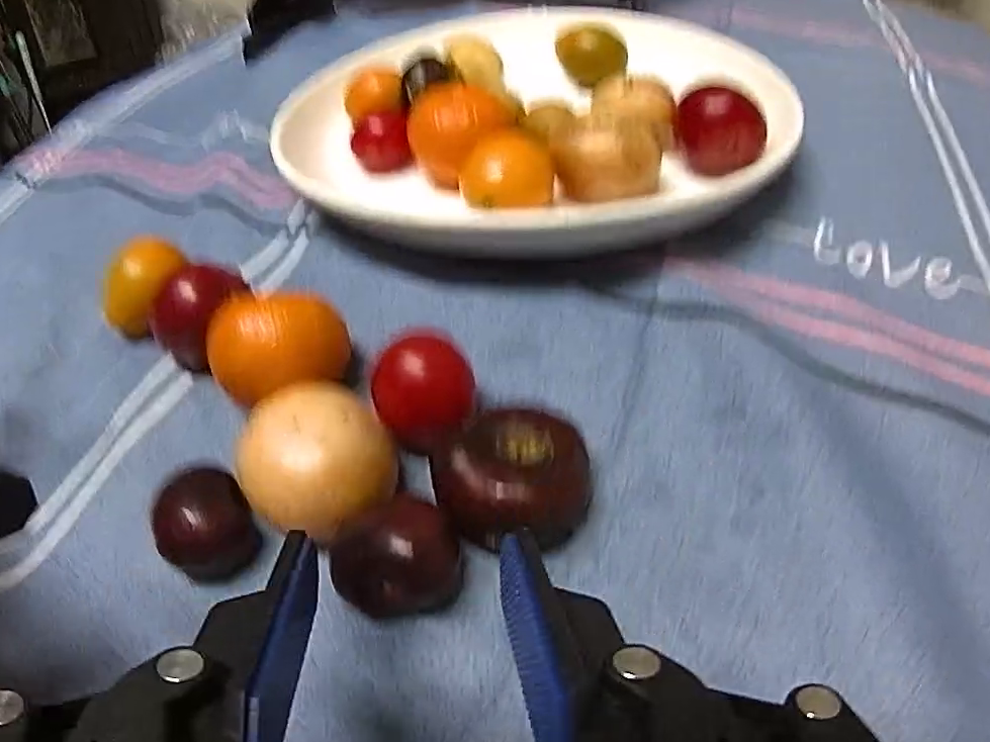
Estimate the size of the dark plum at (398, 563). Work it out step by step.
Physical size: about 2.8 cm
Edges: (365, 517), (433, 613)
Size in pixels = sqrt((433 - 365)^2 + (613 - 517)^2) = 118 px
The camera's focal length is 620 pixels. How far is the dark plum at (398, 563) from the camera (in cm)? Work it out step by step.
Depth = focal length * physical size / size in pixels = 620 * 2.8 / 118 = 14.7 cm
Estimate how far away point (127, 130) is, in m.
0.427
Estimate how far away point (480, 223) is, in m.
0.190
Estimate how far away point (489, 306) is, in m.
0.213
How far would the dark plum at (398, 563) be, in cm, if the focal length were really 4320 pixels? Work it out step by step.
Depth = focal length * physical size / size in pixels = 4320 * 2.8 / 118 = 102.5 cm
